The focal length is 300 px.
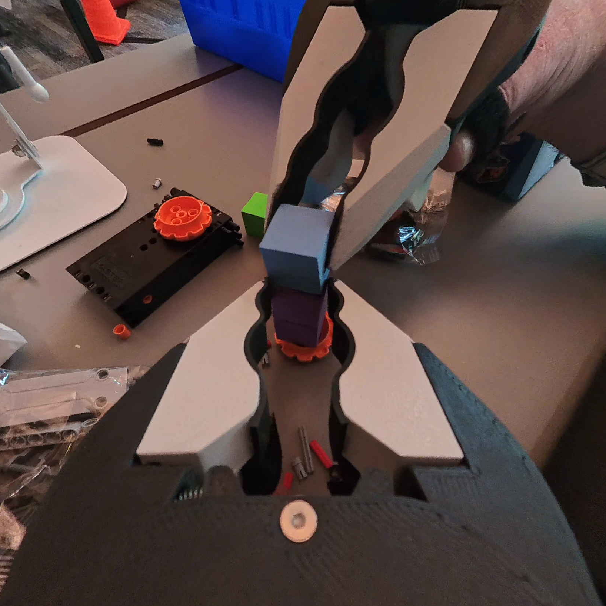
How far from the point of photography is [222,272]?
0.755 ft

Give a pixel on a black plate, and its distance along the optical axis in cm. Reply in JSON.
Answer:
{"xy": [145, 266], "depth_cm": 20.2}

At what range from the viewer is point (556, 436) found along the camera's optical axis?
161 mm

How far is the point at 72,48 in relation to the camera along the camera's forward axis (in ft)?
7.942

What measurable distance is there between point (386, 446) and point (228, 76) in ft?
1.650

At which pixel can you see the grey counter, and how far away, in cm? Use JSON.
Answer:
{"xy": [484, 305], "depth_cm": 20.9}

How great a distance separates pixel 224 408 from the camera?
0.072 m

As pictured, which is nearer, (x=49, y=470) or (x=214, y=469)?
(x=214, y=469)

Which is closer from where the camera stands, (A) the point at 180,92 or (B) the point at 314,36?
(B) the point at 314,36

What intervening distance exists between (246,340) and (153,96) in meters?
0.439

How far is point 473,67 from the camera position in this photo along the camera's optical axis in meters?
0.104

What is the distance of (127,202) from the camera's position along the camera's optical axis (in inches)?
10.87

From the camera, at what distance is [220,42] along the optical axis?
0.429 m

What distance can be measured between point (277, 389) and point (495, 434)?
0.129m

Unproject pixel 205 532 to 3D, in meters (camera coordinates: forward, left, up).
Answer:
(0.046, 0.016, -0.037)

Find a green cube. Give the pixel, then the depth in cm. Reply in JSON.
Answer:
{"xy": [255, 212], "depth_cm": 22.9}

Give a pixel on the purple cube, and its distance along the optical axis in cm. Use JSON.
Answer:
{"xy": [298, 314], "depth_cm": 15.2}

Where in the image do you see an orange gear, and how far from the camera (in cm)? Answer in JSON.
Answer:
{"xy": [303, 352], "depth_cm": 18.1}

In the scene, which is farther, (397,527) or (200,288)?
(200,288)

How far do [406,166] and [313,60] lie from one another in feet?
0.218

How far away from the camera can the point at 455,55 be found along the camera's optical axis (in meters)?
0.107

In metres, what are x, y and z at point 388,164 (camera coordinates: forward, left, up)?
(0.110, -0.031, 0.050)
